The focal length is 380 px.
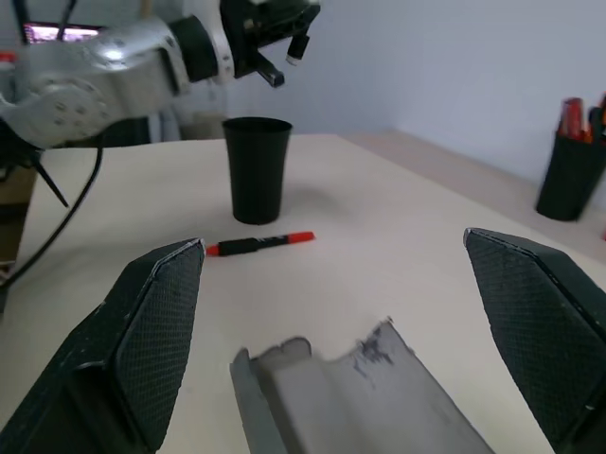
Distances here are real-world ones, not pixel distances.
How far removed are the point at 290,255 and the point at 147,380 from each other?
1.133 feet

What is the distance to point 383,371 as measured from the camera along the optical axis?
0.271 meters

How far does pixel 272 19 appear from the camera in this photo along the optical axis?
310 millimetres

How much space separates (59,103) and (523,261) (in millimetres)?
299

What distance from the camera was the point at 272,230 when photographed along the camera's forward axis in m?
0.459

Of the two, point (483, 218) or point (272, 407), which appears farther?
point (483, 218)

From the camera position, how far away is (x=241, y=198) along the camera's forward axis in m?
0.446

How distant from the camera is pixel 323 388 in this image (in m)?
0.257

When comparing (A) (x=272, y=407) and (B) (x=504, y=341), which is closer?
(B) (x=504, y=341)

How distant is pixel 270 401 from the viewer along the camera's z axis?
243mm

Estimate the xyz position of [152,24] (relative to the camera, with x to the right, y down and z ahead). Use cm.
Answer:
(-11.0, -15.3, 27.9)

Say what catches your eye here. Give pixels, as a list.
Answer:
- black cup [257, 169]

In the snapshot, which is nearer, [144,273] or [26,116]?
[144,273]

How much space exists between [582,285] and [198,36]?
30.3 cm

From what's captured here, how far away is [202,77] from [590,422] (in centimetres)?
32.0

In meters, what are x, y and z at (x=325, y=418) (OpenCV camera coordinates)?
(0.017, 0.123, 0.237)

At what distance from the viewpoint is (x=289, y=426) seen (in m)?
0.229

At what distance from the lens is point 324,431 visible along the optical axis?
22.9cm
